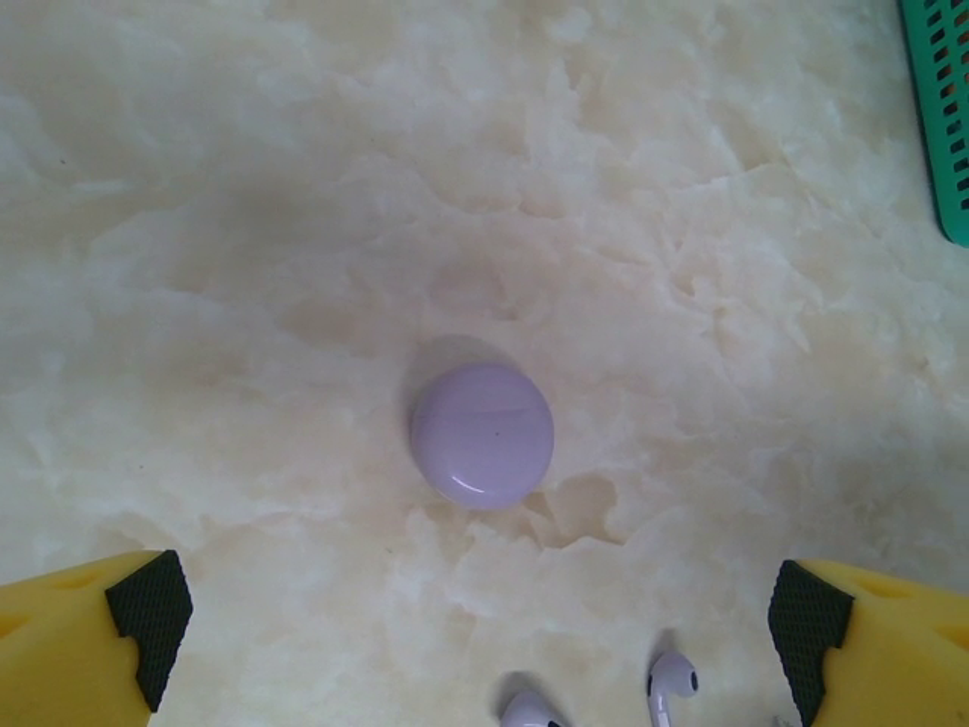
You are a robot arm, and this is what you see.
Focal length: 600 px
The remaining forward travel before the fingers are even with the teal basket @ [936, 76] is 0.293 m.
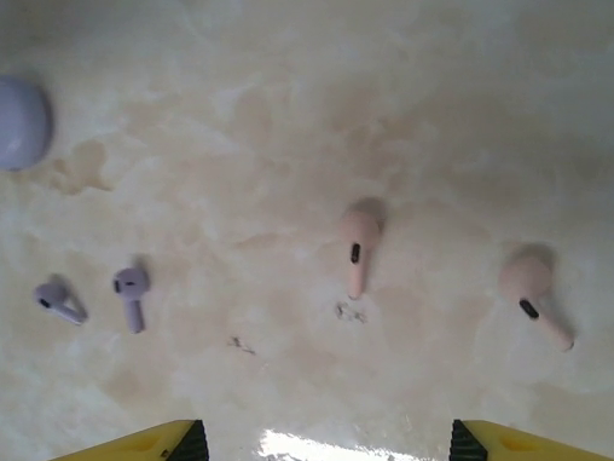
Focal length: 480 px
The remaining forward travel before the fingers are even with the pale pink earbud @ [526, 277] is 0.067 m.
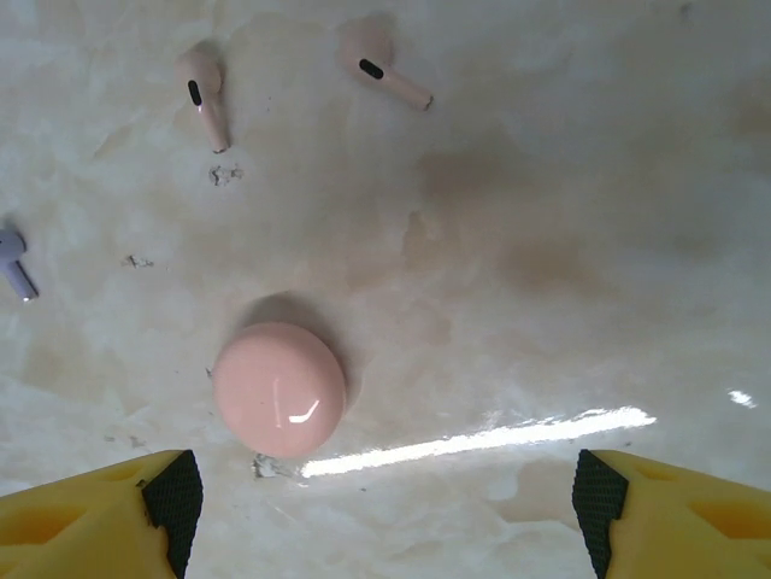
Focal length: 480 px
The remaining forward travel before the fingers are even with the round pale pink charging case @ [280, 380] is 0.066 m.
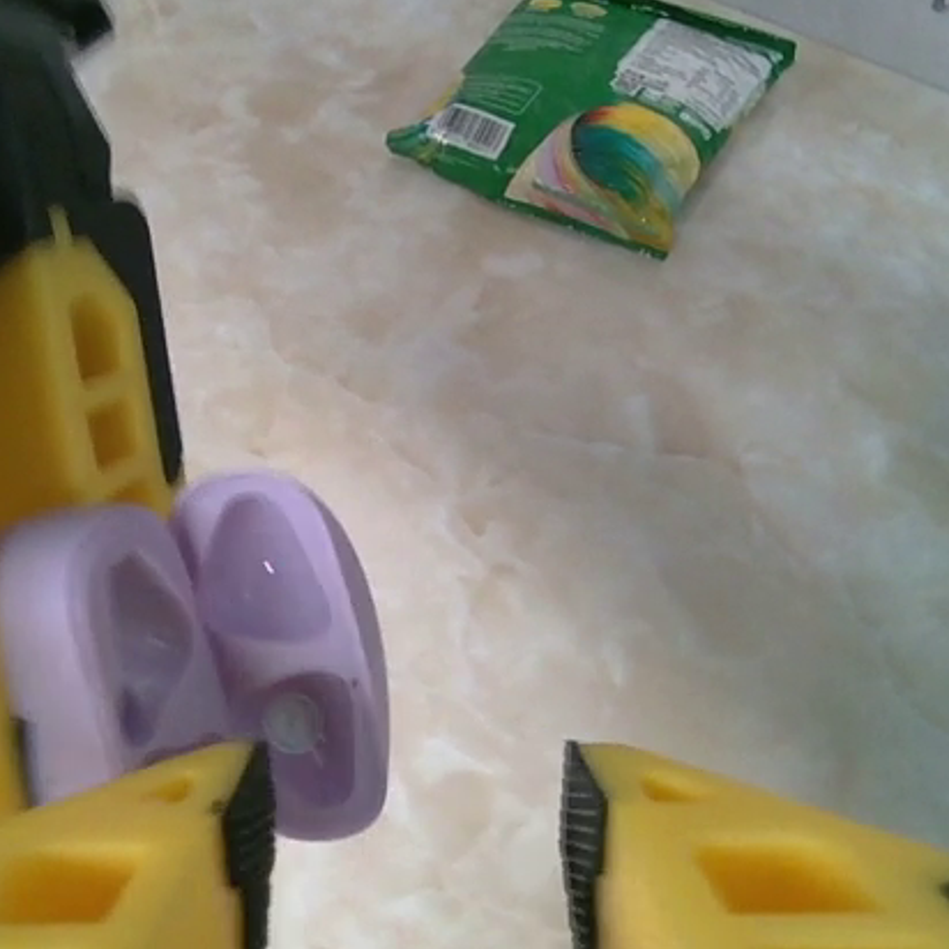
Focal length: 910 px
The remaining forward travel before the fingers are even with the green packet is 0.346 m.
